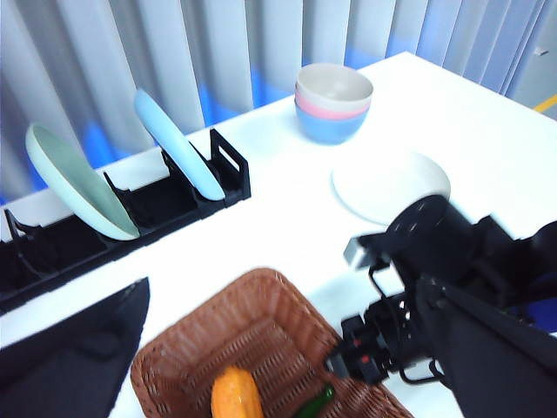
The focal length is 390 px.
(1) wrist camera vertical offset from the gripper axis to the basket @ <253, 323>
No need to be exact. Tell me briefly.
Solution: Looks like 24 cm down.
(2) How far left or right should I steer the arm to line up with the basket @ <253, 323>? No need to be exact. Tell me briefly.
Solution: 4 cm left, roughly.
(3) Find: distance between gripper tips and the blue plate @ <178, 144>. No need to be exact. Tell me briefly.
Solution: Around 43 cm, I'd say.
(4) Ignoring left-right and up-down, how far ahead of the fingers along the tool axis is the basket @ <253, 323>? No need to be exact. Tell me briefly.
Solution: Approximately 31 cm.
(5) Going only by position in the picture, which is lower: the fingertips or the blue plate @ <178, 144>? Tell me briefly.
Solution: The fingertips are lower in the picture.
